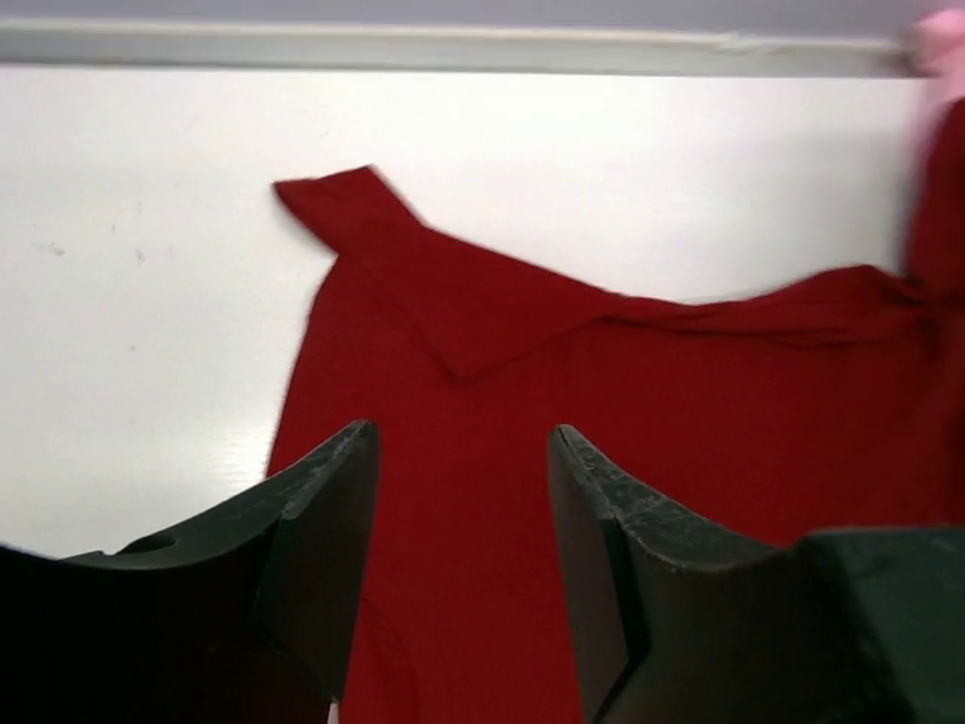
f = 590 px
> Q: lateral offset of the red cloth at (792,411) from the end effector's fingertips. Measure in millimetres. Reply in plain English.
The left/right gap between the gripper fingers and the red cloth at (792,411) measures 196 mm right.
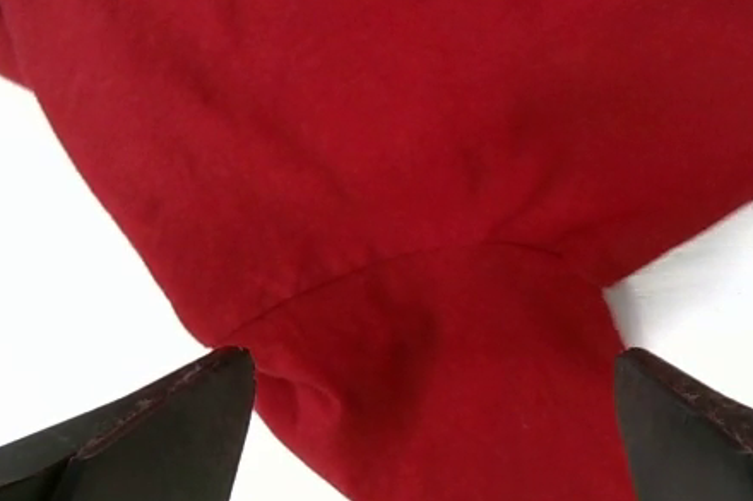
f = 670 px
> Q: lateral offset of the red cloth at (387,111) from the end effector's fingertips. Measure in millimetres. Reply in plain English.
The left/right gap between the gripper fingers and the red cloth at (387,111) measures 16 mm left.
